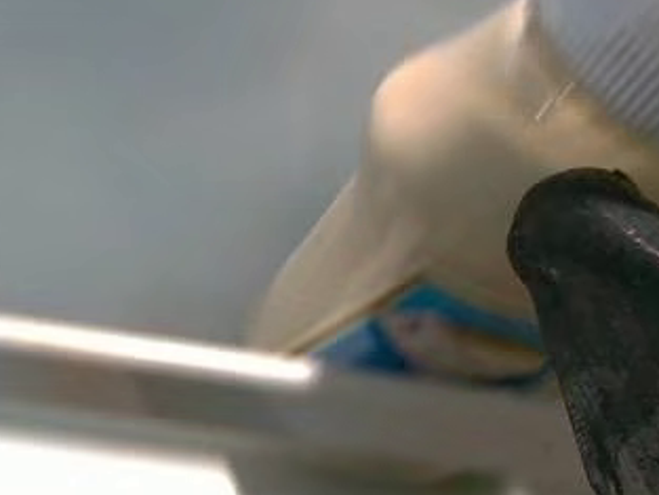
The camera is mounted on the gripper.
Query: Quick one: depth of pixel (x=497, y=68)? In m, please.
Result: 0.103 m, roughly.
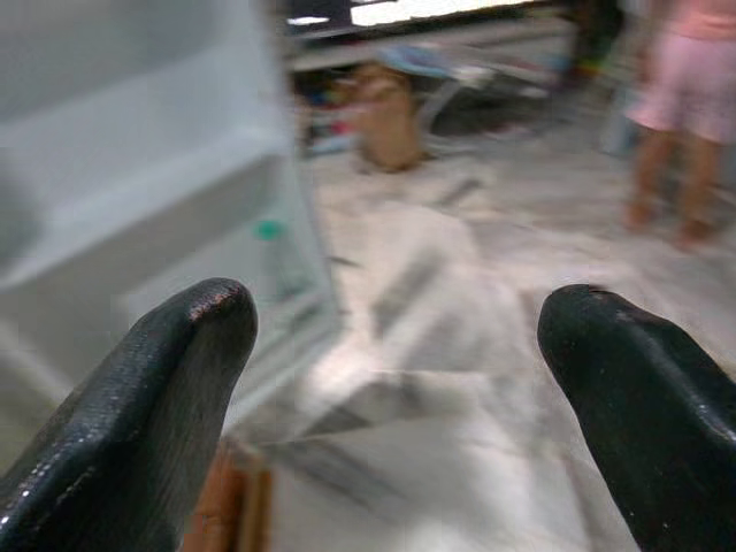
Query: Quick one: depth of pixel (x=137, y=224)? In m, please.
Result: 0.500 m, roughly.
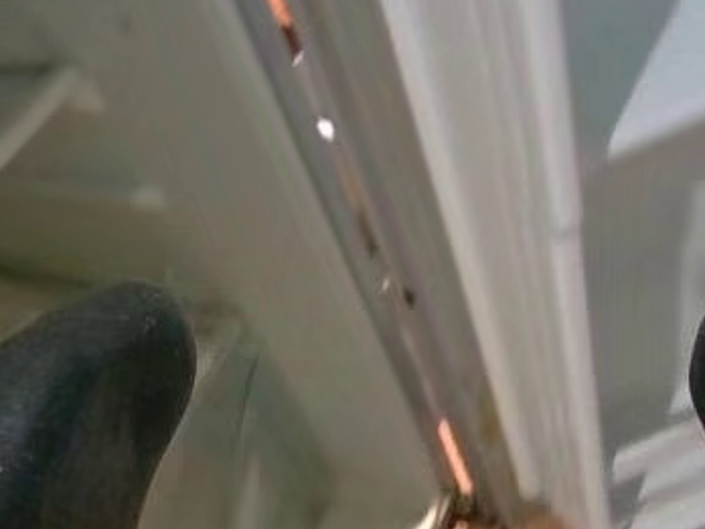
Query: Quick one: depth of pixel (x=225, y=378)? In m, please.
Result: 0.505 m, roughly.
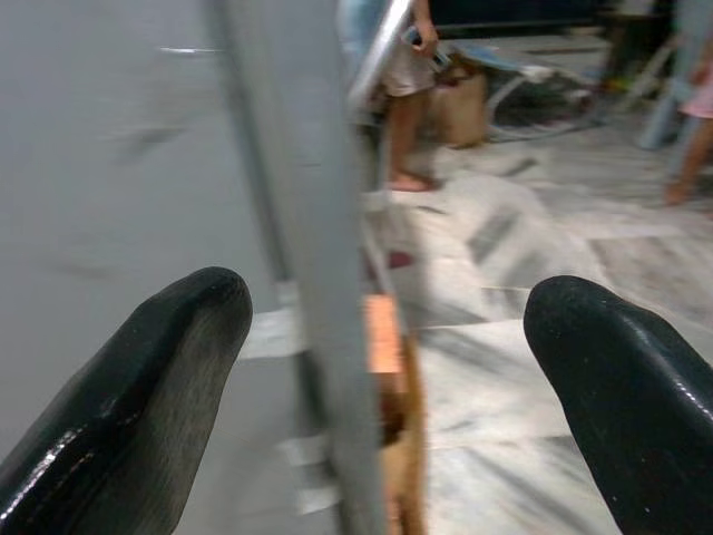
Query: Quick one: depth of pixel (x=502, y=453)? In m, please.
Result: 0.891 m, roughly.
